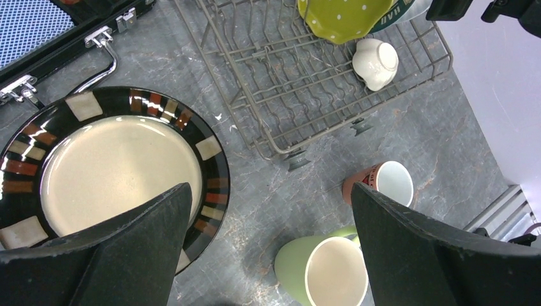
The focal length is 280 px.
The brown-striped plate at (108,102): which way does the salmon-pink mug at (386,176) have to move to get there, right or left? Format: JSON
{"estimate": "left"}

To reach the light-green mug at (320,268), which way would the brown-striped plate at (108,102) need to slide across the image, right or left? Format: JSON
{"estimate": "right"}

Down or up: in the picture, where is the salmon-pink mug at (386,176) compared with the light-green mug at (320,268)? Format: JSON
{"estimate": "up"}

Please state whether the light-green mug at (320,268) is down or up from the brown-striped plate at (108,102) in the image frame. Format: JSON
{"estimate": "down"}

